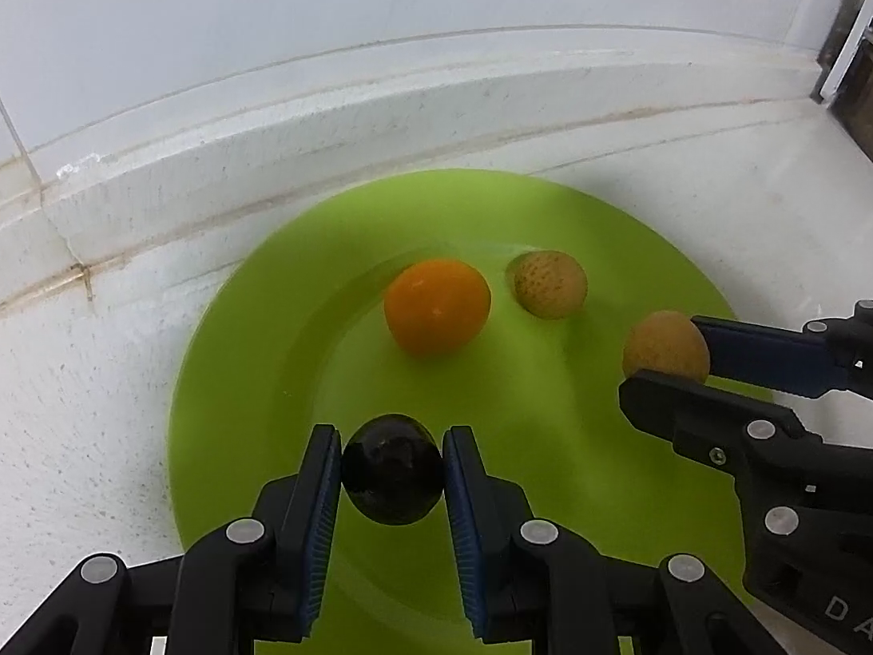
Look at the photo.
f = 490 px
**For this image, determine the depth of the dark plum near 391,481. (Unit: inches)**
~4.3in

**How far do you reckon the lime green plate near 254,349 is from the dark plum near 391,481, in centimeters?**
~7.5cm

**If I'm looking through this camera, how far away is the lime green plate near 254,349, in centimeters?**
~16.1cm

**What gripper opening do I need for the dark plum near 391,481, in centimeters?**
~2.4cm

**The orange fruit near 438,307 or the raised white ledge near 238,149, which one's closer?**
The orange fruit

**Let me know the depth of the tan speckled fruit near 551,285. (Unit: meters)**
~0.172m

